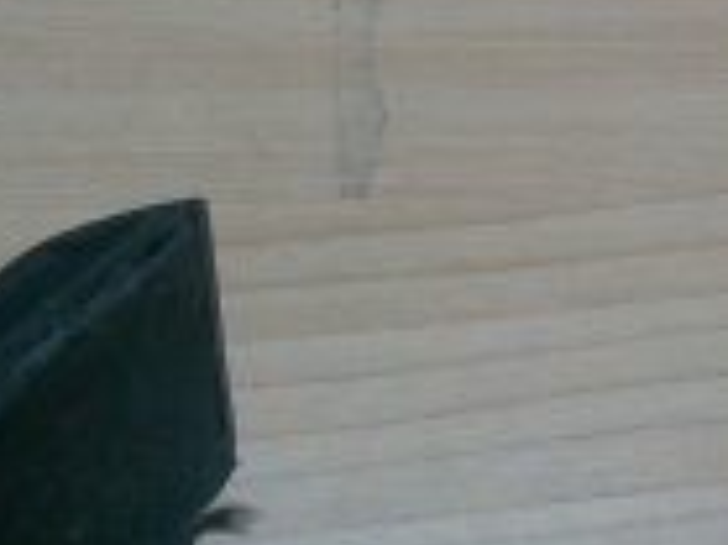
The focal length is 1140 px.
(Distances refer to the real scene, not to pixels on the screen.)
| distance the spot at pixel (426, 379) to the spot at pixel (28, 458) | 0.10 meters. |
| less depth (the spot at pixel (170, 489) vs the spot at pixel (411, 65)) | The spot at pixel (170, 489). |
| the spot at pixel (604, 86) depth from viewpoint | 0.22 meters. |
| the spot at pixel (437, 458) observed depth | 0.16 meters. |
| line length the spot at pixel (170, 489) to the spot at pixel (411, 65) | 0.15 meters. |
| depth excess of the spot at pixel (426, 379) over the spot at pixel (28, 458) | 0.10 meters. |
| Euclidean the spot at pixel (437, 458)–the spot at pixel (604, 86) | 0.09 meters. |
